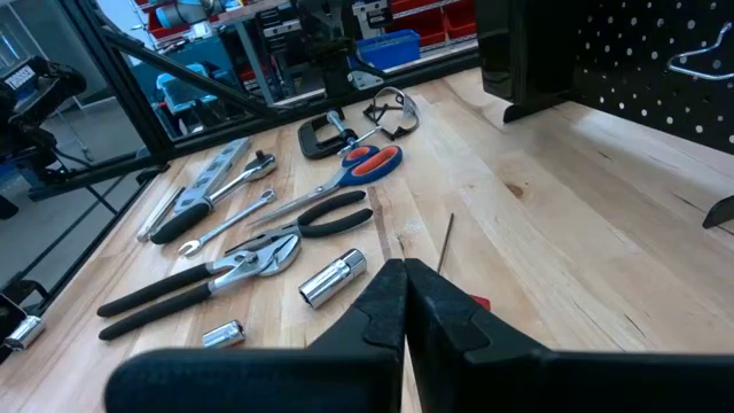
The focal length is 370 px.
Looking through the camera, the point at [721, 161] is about 30.6 cm away.
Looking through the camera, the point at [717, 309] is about 20.9 cm away.
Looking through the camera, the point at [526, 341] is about 6.1 cm away.
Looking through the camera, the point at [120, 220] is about 53.5 cm away.
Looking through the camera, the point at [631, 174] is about 32.3 cm away.
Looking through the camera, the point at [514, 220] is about 31.5 cm away.
